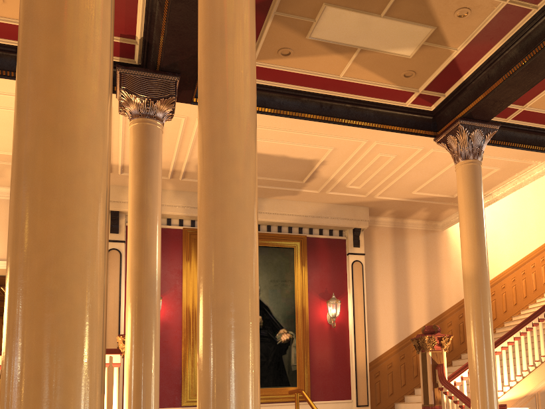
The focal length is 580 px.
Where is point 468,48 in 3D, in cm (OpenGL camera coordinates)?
(226, 179, -700)

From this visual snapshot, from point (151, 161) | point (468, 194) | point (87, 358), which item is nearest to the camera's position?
point (87, 358)

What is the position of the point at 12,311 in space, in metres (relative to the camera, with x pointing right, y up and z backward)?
(-0.94, -0.39, -2.17)

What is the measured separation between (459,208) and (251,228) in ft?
17.1

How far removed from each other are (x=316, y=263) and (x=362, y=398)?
9.79 ft

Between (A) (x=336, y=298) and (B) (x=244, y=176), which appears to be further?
(A) (x=336, y=298)

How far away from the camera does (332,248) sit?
1237cm

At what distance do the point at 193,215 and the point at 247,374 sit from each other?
28.0ft

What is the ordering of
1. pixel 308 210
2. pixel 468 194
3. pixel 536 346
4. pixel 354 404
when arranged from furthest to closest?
pixel 308 210
pixel 354 404
pixel 536 346
pixel 468 194

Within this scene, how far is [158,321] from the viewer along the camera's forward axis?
6.22 metres

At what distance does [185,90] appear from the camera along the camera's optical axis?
7302mm

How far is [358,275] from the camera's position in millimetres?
12194

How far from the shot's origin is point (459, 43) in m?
6.90

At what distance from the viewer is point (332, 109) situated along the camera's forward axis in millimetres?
8048

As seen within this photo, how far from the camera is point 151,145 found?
678cm

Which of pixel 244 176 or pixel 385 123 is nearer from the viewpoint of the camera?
pixel 244 176

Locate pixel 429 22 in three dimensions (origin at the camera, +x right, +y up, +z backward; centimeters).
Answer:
(167, 193, -658)

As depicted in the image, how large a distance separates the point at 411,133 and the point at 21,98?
260 inches

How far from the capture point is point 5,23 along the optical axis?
672cm

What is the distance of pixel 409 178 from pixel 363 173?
951 millimetres

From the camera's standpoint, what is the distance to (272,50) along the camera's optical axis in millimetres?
7080

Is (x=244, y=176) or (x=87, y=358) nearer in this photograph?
(x=87, y=358)

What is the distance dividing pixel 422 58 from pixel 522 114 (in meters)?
2.24
